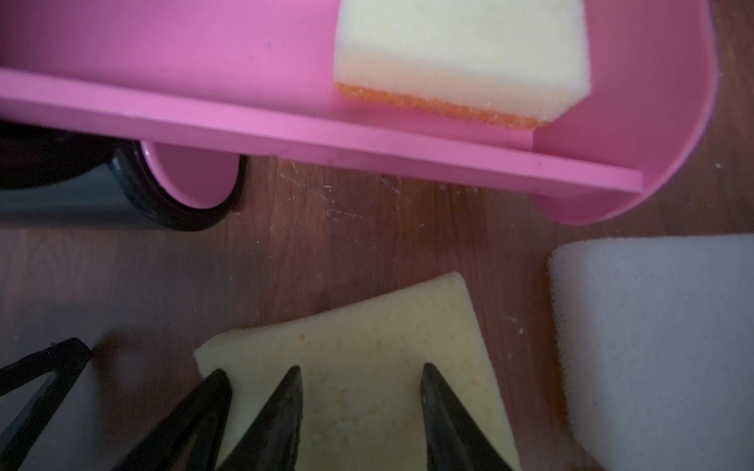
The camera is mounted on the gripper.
in-plane offset from the gripper's centerline to the white sponge located at <653, 301>: right by 0.09 meters and up by 0.03 meters
measured depth of the white sponge located at <653, 301>: 0.08 meters
